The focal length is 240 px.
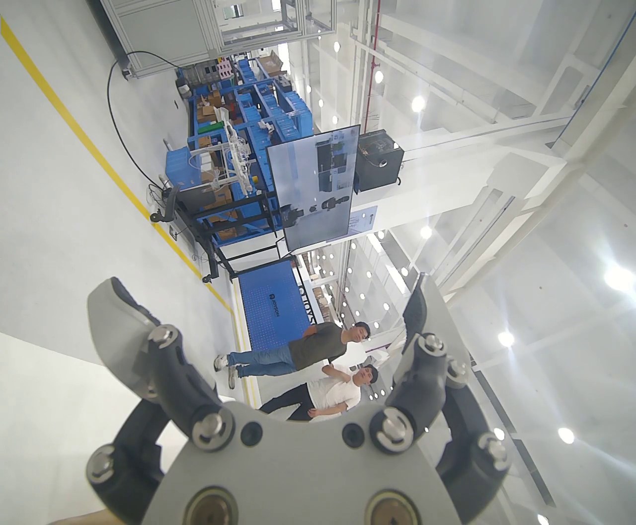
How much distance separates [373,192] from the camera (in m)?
3.15

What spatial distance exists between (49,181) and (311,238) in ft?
7.82

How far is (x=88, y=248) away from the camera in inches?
45.31

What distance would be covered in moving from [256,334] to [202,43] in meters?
3.35

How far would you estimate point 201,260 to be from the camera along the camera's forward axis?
275.2 cm

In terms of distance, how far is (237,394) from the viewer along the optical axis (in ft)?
8.36

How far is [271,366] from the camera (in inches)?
96.20

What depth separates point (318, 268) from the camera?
6.45m

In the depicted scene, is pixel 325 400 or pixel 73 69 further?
pixel 325 400

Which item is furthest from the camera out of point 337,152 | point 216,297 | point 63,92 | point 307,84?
point 307,84

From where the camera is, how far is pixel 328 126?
5.76 meters

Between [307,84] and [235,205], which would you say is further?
[307,84]

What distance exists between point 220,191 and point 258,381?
232.0 centimetres

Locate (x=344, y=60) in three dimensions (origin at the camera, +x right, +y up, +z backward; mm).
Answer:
(831, 4237, -4702)

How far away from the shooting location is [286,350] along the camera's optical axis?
7.842 ft

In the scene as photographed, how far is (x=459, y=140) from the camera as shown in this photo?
3.01 meters

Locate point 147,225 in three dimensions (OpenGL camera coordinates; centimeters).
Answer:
(-120.0, 31.6, -179.3)

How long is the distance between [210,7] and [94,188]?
6.924ft

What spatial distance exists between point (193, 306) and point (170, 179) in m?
1.34

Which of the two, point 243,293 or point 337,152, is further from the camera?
point 243,293

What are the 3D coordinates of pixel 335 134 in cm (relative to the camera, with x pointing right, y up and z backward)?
(25.8, 109.7, -196.2)

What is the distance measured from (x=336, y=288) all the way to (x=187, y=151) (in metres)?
4.93

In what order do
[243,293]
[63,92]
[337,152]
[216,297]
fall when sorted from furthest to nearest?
[243,293]
[216,297]
[337,152]
[63,92]
